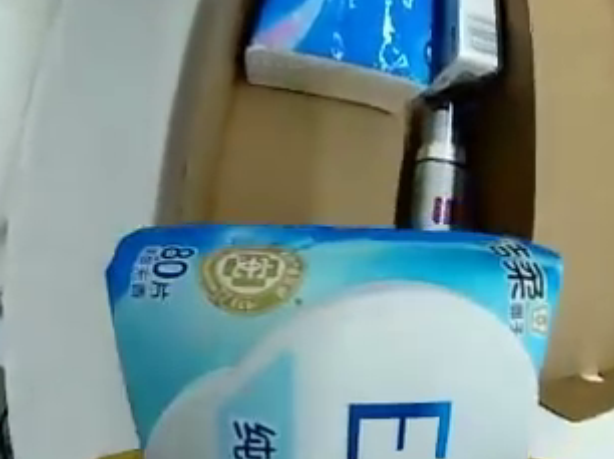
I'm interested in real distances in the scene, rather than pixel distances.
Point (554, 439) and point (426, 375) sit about 303 mm from each other.
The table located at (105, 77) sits 246 mm from the camera.
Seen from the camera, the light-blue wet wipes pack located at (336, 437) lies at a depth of 61 mm.
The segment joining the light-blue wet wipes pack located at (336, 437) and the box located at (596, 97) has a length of 247 mm.
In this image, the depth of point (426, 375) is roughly 62 mm.
